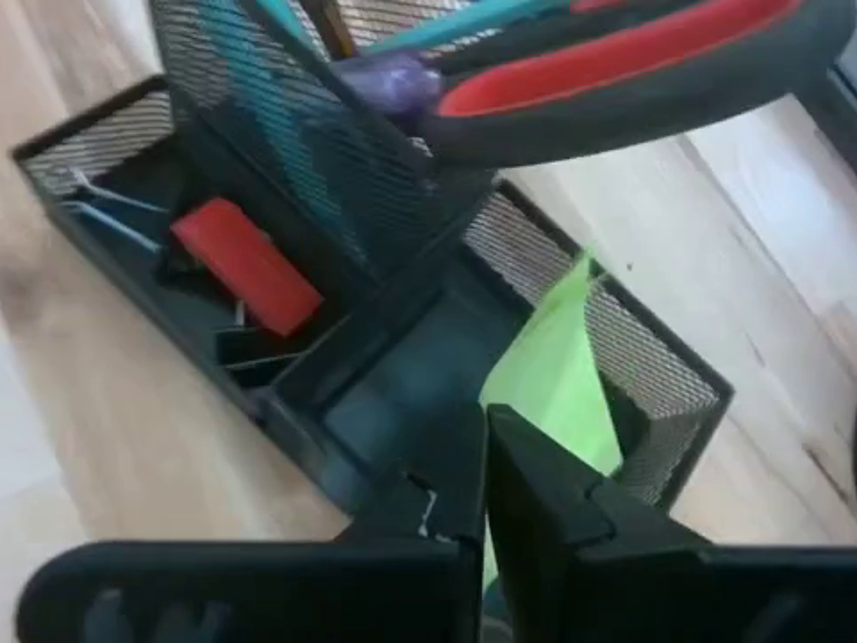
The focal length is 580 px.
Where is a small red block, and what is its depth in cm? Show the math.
Pixel: (222, 238)
Edge pixels: (195, 210), (305, 320)
Size in pixels = sqrt((305 - 195)^2 + (320 - 210)^2) = 156 px
True size: about 5.1 cm
Depth = focal length * true size / size in pixels = 580 * 5.1 / 156 = 19.0 cm
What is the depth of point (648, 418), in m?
0.211
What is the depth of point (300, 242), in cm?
18.8
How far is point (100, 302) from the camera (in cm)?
19.1
